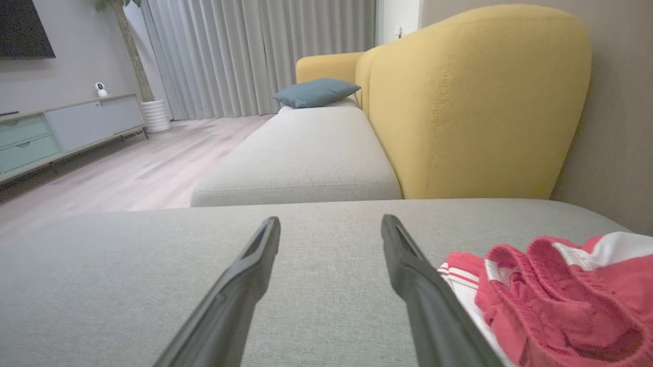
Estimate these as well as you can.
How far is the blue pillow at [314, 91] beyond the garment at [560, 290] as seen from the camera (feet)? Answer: 4.8
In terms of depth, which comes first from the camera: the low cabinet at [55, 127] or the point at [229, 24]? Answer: low cabinet at [55, 127]
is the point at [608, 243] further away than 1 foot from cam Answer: No
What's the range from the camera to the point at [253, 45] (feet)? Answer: 10.8
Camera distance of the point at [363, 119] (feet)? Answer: 4.0
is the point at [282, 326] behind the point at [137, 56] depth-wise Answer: No
